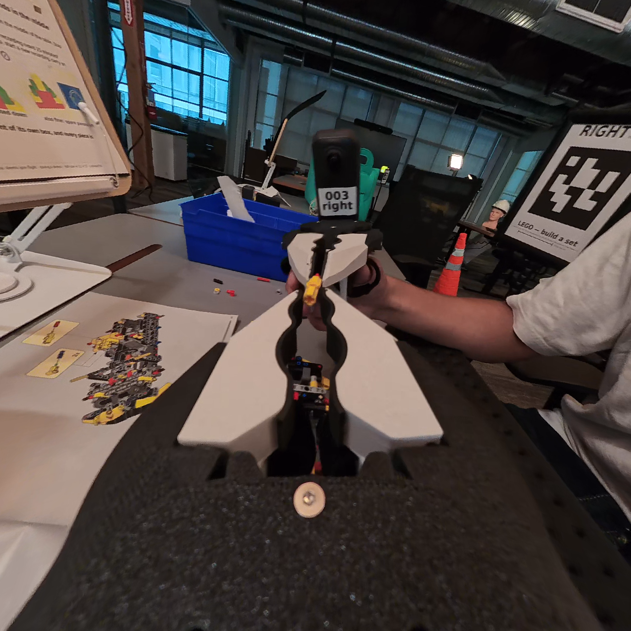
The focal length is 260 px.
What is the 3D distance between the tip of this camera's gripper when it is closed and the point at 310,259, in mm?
31

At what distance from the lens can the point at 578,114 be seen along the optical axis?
60.4 cm

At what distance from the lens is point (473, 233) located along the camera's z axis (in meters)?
4.16

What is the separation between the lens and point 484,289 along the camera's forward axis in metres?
3.36

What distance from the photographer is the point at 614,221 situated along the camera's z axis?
21.13 inches

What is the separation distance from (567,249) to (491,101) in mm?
6042

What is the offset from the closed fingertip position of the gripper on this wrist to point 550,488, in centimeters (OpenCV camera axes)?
(20.3, 16.4, 7.6)

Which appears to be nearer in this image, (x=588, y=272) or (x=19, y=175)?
(x=19, y=175)

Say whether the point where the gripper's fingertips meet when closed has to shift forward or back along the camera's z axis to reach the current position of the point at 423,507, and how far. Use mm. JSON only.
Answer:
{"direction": "back", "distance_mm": 104}

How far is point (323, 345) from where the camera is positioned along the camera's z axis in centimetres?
37.6

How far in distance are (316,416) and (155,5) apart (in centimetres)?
686.6

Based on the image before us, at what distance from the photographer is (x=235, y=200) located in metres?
0.44

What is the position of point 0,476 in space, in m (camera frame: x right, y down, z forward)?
(-0.198, 0.101, 0.166)

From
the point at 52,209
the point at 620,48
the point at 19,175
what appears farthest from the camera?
the point at 620,48

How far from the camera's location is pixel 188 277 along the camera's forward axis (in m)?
0.45

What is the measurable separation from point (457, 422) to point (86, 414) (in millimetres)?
268

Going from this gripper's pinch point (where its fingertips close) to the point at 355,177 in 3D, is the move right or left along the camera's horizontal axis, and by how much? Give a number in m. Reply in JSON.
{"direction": "right", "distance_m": 0.039}

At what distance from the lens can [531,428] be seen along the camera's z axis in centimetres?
43.2

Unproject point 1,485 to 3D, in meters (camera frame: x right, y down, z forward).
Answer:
(-0.193, 0.105, 0.163)

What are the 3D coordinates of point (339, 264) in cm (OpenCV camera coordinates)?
(1.6, -3.3, 17.4)

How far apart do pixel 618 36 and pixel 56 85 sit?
4610 millimetres

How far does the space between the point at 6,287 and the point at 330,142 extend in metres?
0.40

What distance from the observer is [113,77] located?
53.1 centimetres

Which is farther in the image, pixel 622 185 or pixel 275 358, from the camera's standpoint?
pixel 622 185

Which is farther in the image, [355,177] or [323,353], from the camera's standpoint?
[323,353]

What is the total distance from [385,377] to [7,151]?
374 mm

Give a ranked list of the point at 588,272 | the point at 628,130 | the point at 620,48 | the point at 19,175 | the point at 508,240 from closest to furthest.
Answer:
the point at 19,175 → the point at 588,272 → the point at 628,130 → the point at 508,240 → the point at 620,48
